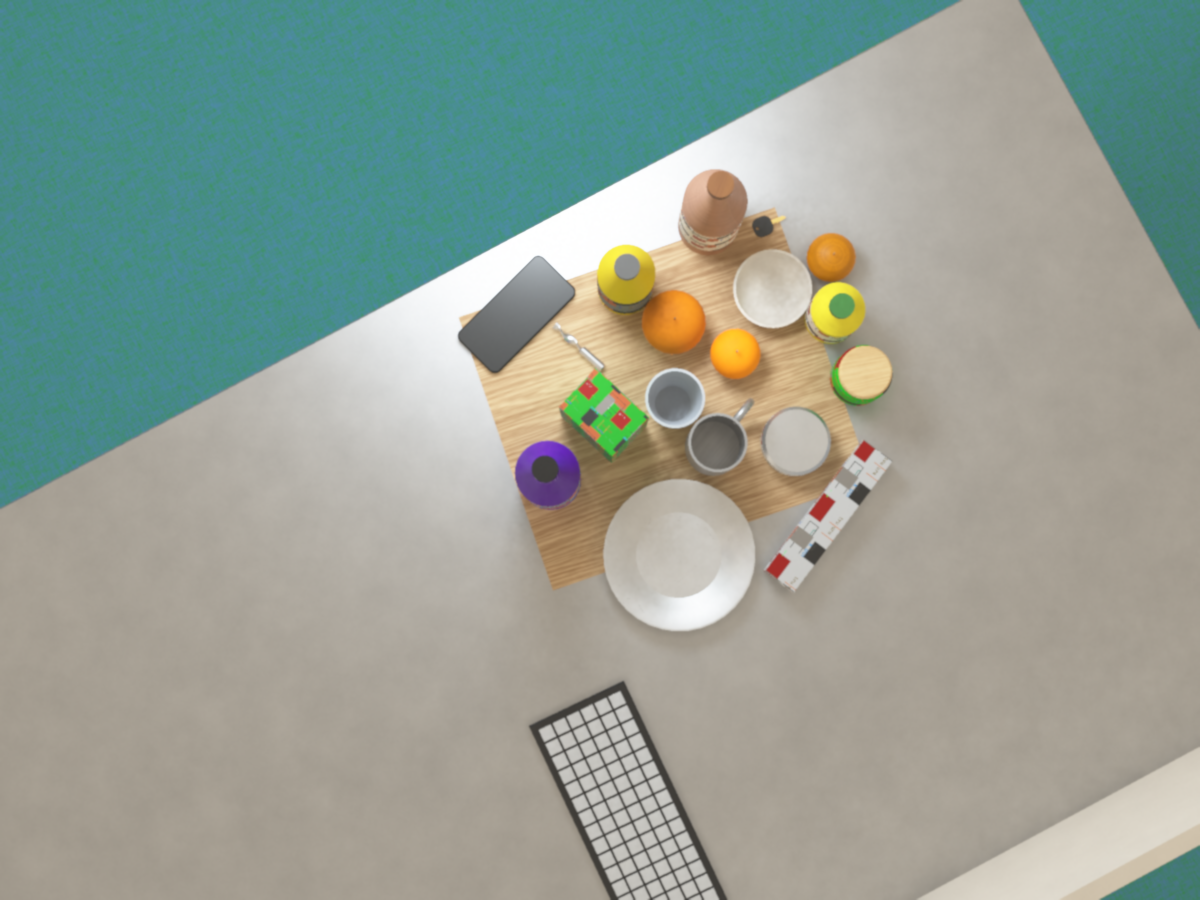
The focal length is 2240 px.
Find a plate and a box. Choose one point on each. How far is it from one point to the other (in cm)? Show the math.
Plate: pixel (679, 555), depth ≈ 278.2 cm
Box: pixel (603, 415), depth ≈ 263.6 cm
Gap across the image ≈ 19.6 cm
Depth gap = 278.2 - 263.6 = 14.6 cm
Straight-line distance = sqrt(gap across the image^2 + depth gap^2) = sqrt(19.6^2 + 14.6^2) = 24.4 cm
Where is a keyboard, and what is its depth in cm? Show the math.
Position in the image: (624, 801)
Edge pixels: (580, 834), (675, 789)
Apparent size = sqrt((675 - 580)^2 + (834 - 789)^2) = 105 px
Physical size ≈ 12.9 cm
Depth = focal length * physical size / apparent size = 2240 * 12.9 / 105 = 275.2 cm
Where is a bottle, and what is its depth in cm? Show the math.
Position in the image: (835, 313)
Edge pixels: (815, 337), (855, 289)
Apparent size = sqrt((855 - 815)^2 + (337 - 289)^2) = 62 px
Physical size ≈ 8.0 cm
Depth = focal length * physical size / apparent size = 2240 * 8.0 / 62 = 289.0 cm
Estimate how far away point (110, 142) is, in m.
3.607
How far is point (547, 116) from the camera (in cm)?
360.9
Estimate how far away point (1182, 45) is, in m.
3.615
